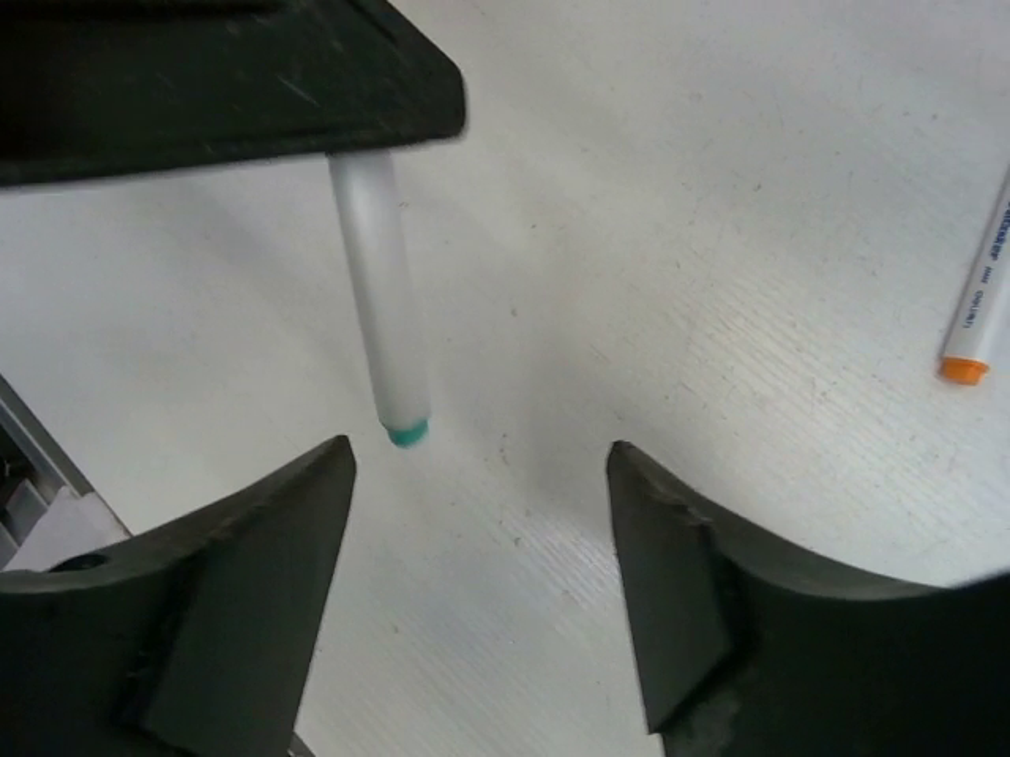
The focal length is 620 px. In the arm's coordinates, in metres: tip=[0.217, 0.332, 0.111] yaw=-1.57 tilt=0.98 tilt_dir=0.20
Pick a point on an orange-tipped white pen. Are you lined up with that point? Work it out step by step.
Orange-tipped white pen: pixel (980, 319)
Where the gripper would land, going straight down: (558, 447)
Gap right in the picture ≈ 0.138 m
Gap up in the picture ≈ 0.042 m
Picture right, in the arm's axes = (cos(yaw), sin(yaw)) = (cos(-1.57), sin(-1.57)) = (0.001, -1.000)
Picture up, in the arm's axes = (-sin(yaw), cos(yaw)) = (1.000, 0.001)
Move = gap right * picture right + gap up * picture up = 0.138 * (0.001, -1.000) + 0.042 * (1.000, 0.001) = (0.042, -0.138) m
Target = tip + move = (0.217, 0.332) + (0.042, -0.138) = (0.259, 0.194) m
Distance to move = sqrt(0.042^2 + (-0.138)^2) = 0.144 m
Lined up (within 0.02 m)? 0.144 >= 0.02, so no
